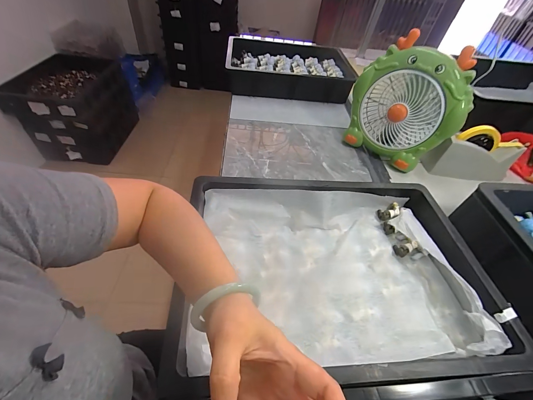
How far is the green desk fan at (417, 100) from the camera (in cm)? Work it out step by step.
Edges: (468, 45), (402, 172)
True size ≈ 36.2 cm
Size in the image = sqrt((468 - 402)^2 + (172 - 45)^2) = 143 px
Focal length ≈ 250 px
Depth = focal length * true size / size in the image = 250 * 36.2 / 143 = 63.3 cm
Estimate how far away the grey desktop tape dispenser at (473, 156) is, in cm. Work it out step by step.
Edges: (427, 152), (517, 159)
True size ≈ 23.1 cm
Size in the image = sqrt((517 - 427)^2 + (159 - 152)^2) = 90 px
Depth = focal length * true size / size in the image = 250 * 23.1 / 90 = 64.2 cm
